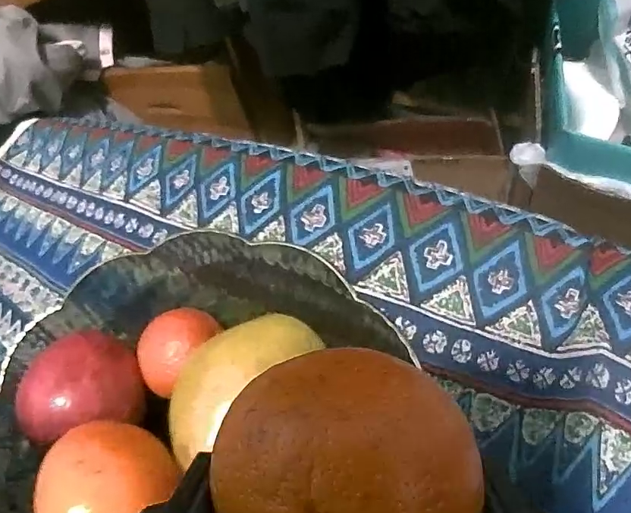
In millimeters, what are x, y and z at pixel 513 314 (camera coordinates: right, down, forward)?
(93, 25, 206)

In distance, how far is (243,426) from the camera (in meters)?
0.093

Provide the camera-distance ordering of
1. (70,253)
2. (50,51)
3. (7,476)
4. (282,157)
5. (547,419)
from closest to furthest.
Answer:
(547,419) → (7,476) → (282,157) → (70,253) → (50,51)

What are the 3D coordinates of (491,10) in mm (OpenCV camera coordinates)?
(165, -252, 396)

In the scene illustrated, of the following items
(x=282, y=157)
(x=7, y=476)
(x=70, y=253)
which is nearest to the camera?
(x=7, y=476)

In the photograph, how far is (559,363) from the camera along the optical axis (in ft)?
0.593

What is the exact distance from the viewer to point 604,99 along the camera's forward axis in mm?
349

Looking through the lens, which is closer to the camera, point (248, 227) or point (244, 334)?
point (244, 334)

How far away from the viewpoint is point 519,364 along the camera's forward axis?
0.192 m

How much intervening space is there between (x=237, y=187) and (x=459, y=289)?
0.148 meters

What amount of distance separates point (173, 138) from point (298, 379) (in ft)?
0.912

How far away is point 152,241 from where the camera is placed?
0.297 m

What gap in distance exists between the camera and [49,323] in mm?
227

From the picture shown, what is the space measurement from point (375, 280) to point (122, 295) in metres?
0.136

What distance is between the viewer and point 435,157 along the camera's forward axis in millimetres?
578

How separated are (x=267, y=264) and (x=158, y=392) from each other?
79mm

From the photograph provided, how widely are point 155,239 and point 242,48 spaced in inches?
19.27

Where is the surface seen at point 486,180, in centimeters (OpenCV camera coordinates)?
(20.7, -9.9, 54.7)

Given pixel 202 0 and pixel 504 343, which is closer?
pixel 504 343

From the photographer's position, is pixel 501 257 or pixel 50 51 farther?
pixel 50 51

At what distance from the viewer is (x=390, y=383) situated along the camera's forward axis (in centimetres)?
9.4

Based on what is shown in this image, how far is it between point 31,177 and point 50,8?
2.033 ft

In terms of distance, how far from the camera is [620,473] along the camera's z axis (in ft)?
0.454
